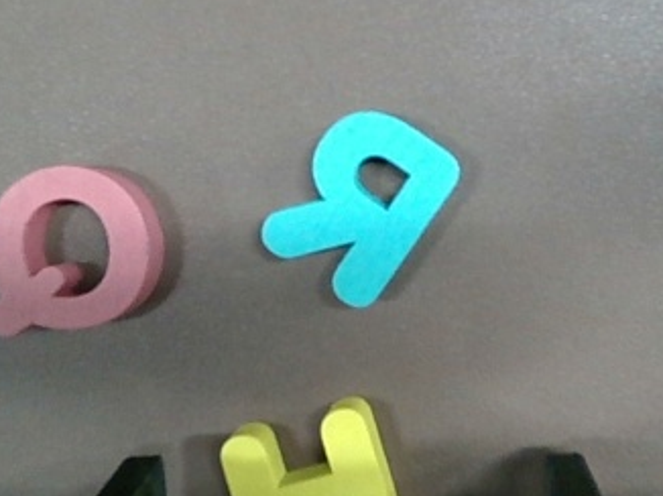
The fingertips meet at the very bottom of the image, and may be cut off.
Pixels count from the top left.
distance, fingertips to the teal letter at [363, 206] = 6 cm
